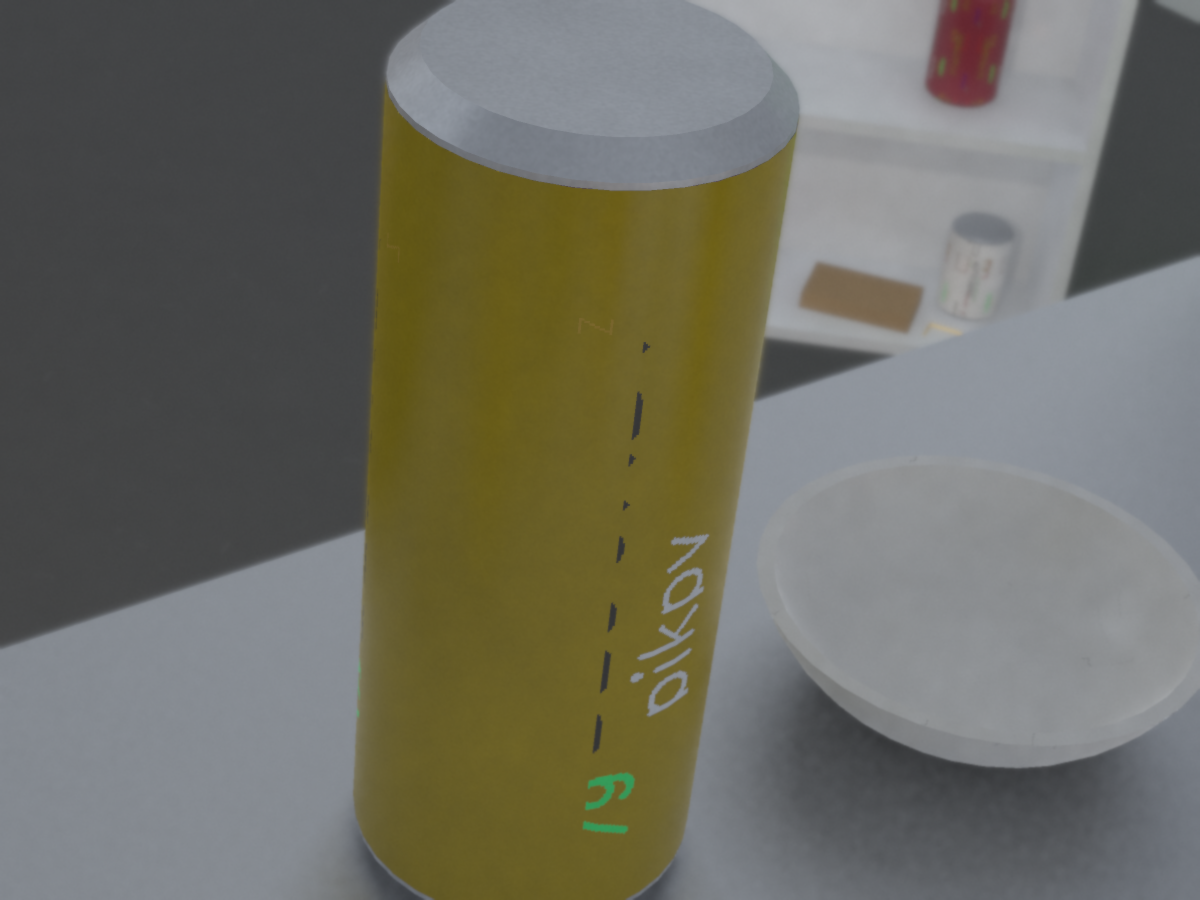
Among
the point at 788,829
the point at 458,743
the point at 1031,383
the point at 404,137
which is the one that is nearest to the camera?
the point at 404,137

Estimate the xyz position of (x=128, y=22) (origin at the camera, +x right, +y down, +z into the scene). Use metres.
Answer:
(-0.659, -0.597, 3.188)

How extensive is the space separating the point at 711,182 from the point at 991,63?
2.316 meters

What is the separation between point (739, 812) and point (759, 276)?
113 mm

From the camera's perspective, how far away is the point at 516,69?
283mm

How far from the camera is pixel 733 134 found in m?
0.277

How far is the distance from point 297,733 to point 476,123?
0.457 feet

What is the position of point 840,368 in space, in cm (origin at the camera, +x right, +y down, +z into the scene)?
(27.6, -9.4, 262.2)

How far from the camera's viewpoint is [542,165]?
0.270 meters

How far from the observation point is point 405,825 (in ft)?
1.112

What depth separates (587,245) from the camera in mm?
275

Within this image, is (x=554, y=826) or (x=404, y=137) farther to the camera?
(x=554, y=826)

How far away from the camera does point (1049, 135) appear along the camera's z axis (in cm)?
251.3

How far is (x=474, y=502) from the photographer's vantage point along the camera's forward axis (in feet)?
0.982

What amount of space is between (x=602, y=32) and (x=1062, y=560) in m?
0.167

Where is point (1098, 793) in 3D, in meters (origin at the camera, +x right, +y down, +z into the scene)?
(0.084, 0.058, 0.384)

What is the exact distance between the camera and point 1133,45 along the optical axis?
3.450 meters

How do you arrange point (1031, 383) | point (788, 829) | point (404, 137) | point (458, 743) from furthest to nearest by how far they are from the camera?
point (1031, 383) → point (788, 829) → point (458, 743) → point (404, 137)

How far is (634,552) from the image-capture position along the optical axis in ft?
0.997

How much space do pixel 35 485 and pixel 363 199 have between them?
2.296 ft

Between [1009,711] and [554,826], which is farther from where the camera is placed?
[1009,711]

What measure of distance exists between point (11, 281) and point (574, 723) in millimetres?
2395
